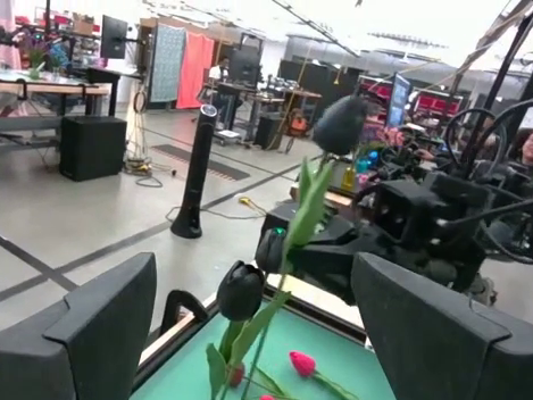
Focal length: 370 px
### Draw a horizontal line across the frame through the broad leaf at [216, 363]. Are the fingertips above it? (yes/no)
yes

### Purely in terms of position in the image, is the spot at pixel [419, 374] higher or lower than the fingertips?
lower

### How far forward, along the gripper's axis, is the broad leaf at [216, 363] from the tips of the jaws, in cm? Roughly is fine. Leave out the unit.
16

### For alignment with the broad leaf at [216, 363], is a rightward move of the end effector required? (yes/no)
no

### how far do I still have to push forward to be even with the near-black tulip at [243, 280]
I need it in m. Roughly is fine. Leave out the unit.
0.14

